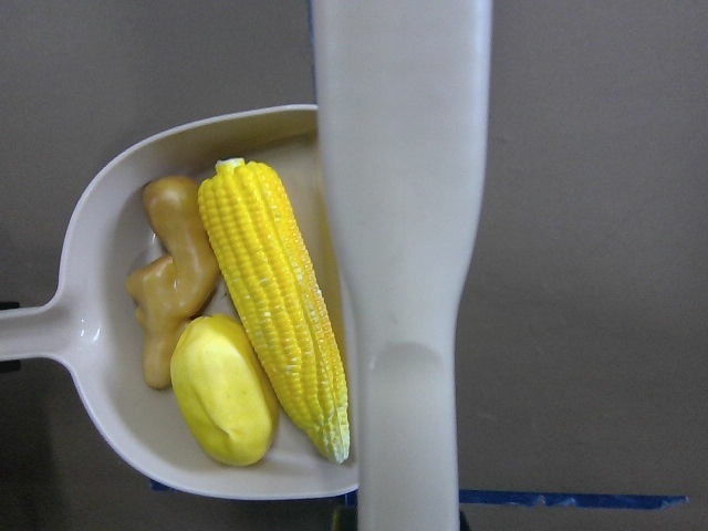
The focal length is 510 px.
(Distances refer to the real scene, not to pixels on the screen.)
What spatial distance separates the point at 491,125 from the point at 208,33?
0.18 m

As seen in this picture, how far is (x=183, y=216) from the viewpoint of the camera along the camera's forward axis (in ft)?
1.00

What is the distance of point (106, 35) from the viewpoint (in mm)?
332

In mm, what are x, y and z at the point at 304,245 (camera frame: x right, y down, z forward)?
(-32, -12, 326)

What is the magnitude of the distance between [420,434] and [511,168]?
8.91 inches

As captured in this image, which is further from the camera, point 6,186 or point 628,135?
point 6,186

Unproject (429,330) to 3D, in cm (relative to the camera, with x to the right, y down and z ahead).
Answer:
(1.6, 1.5, 11.2)

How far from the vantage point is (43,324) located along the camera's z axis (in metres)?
0.31

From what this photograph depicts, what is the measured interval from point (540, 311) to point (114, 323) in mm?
272

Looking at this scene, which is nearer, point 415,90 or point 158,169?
point 415,90

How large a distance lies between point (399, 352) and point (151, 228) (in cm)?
27.0

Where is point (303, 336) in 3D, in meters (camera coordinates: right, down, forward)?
(-0.029, 0.040, 0.284)

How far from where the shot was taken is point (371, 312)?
112 mm

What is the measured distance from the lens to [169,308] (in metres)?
0.31

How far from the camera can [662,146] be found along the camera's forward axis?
0.950 feet

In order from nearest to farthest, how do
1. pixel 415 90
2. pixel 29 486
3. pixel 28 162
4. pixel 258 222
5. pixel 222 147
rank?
pixel 415 90
pixel 258 222
pixel 222 147
pixel 28 162
pixel 29 486

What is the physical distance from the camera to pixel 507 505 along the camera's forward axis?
0.34 metres

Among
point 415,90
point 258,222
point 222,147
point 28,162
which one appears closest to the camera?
point 415,90

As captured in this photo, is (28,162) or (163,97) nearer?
(163,97)

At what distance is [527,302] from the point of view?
31.9 centimetres

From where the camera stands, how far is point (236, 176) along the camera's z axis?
28.3 centimetres

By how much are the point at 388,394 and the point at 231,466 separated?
22.3 cm

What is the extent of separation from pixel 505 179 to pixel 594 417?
0.16 meters
